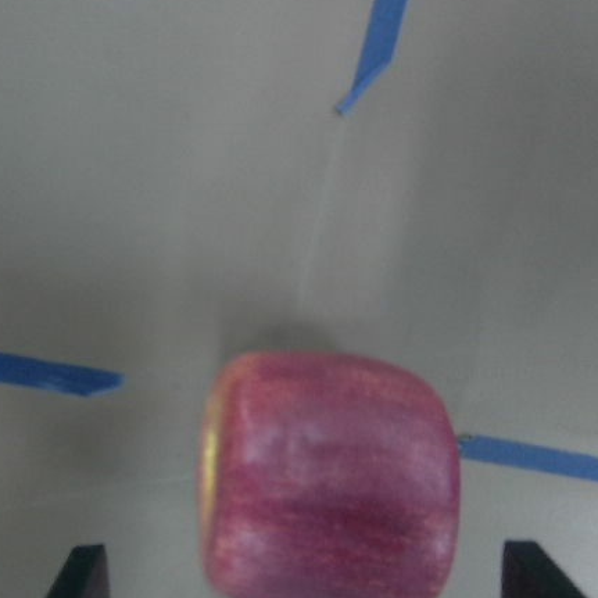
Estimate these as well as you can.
| jaw tip to the apple distance (inches) | 0.9 |
